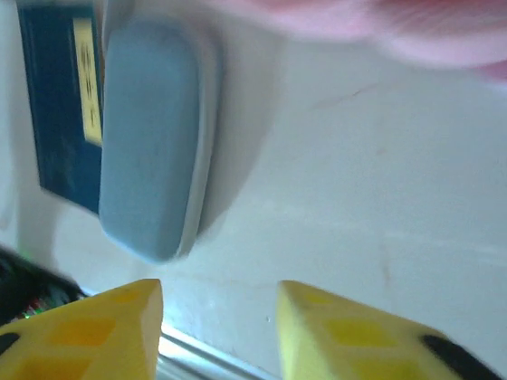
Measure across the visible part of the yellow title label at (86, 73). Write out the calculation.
Physical size ≈ 9.7 cm
Edge pixels: (82, 19), (93, 143)
Size in pixels = √((93 − 82)² + (143 − 19)²) = 124 px
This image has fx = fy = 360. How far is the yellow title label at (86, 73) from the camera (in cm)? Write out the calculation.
Depth = focal length × physical size ÷ size in pixels = 360 × 9.7 ÷ 124 = 28.2 cm
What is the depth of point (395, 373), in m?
0.06
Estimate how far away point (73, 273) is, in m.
0.41
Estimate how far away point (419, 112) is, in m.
0.18
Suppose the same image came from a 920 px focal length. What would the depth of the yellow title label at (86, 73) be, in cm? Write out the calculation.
Depth = focal length × physical size ÷ size in pixels = 920 × 9.7 ÷ 124 = 72.0 cm
